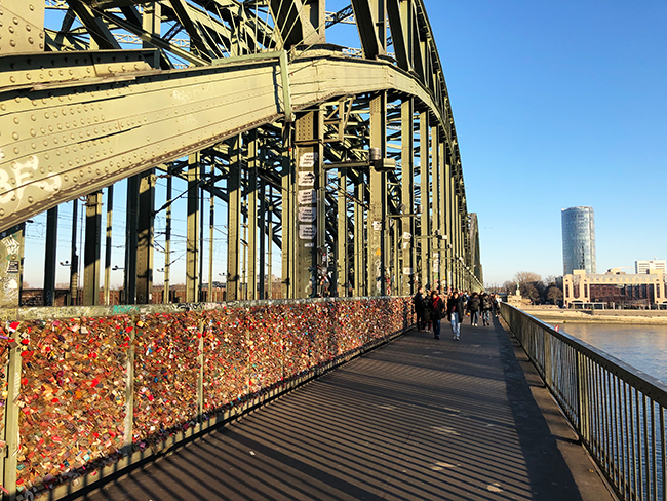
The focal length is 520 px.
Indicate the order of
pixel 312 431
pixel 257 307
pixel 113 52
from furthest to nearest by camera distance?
pixel 257 307 > pixel 312 431 > pixel 113 52

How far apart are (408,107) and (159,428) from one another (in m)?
20.5

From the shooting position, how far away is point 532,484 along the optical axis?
421 cm

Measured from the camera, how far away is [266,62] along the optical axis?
629 cm

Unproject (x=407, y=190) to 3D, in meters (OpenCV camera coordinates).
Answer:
(3.25, -2.62, 22.59)

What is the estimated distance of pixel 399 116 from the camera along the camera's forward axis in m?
27.5

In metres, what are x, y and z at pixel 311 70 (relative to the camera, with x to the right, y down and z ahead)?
(-0.37, -3.03, 8.70)

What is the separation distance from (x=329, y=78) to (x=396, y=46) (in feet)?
40.8

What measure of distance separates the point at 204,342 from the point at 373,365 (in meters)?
5.73

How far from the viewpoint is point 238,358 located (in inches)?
249

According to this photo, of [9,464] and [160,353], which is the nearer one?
[9,464]

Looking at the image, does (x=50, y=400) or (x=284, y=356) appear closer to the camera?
(x=50, y=400)

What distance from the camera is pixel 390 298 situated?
16.7 meters

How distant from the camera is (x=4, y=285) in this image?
5.26 metres

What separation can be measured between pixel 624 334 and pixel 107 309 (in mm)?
80947

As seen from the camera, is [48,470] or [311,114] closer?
[48,470]

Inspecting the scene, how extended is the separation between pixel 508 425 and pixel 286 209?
10831 millimetres

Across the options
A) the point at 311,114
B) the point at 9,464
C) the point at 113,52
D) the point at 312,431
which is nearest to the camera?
the point at 9,464

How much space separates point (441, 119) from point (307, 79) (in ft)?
84.8

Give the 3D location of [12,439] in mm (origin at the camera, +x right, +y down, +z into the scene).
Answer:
(-2056, 1214, 3314)

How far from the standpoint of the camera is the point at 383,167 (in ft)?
46.6

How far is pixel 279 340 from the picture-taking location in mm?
7590

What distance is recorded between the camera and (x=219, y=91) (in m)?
5.39
